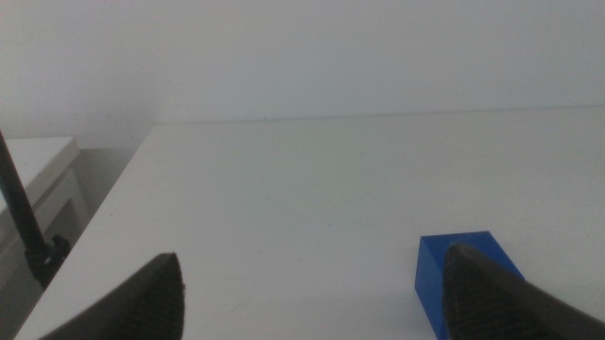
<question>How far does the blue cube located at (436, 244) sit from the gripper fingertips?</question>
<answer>Measured at the fingertips, my distance to the blue cube located at (436, 244) is 8.0 in.</answer>
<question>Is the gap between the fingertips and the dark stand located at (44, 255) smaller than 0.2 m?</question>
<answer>No</answer>
